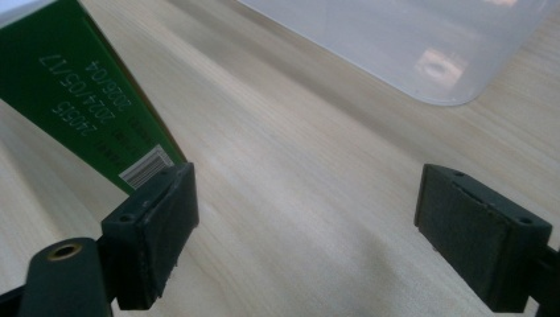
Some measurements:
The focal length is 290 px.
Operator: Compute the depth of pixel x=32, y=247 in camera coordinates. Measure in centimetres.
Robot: 13 cm.
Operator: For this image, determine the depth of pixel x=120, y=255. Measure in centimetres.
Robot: 6 cm.
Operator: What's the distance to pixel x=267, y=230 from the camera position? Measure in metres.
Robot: 0.13 m.
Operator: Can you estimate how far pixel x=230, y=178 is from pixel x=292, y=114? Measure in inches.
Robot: 2 in.
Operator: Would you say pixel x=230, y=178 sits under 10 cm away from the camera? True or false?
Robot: False.
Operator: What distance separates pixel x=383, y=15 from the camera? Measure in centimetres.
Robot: 21 cm.
